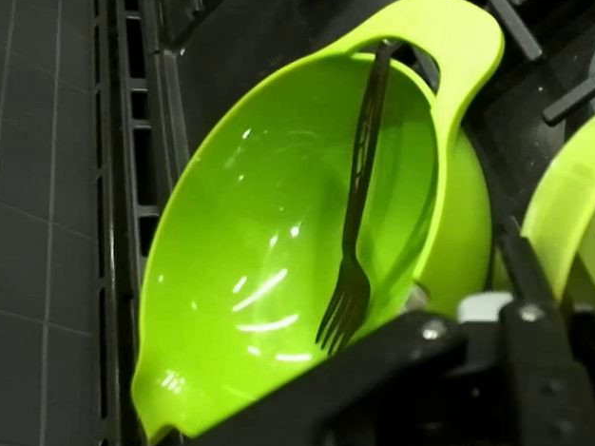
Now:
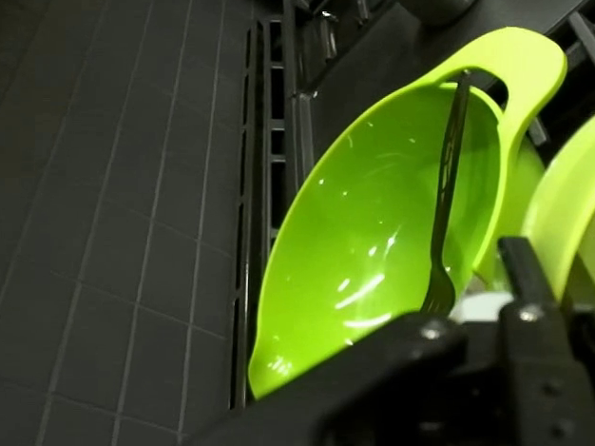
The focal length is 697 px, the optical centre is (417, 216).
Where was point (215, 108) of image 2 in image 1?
[60, 65]
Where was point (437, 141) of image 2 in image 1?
[349, 118]
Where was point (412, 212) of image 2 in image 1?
[317, 198]
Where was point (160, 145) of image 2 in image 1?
out of view
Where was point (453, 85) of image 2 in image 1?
[369, 56]
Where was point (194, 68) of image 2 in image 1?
[31, 17]
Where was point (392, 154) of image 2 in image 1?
[292, 131]
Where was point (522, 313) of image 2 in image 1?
on the gripper
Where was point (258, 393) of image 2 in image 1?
[145, 415]
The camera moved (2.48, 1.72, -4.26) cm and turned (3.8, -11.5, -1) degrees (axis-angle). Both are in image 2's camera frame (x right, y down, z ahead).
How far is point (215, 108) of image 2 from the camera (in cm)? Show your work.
Same point in image 1: (60, 65)
Lens distortion: small
Corrected for the turn = (60, 65) rotated by (-3.8, 11.5, 1) degrees = (227, 118)
Parallax in x = 227 − 215 = 12 px
Pixels from centre = 227 − 417 = -190 px
Depth = (focal length × move right − pixels from centre × move ahead) / parallax = (697 × 2.48 − (-190) × (-4.26)) / 12 = (1728.56 − 809.4) / 12 = 919.16 / 12 = 76.6 cm
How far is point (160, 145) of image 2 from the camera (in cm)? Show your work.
Same point in image 1: out of view, so can't triangulate
Depth by eye ≈ 67.0 cm
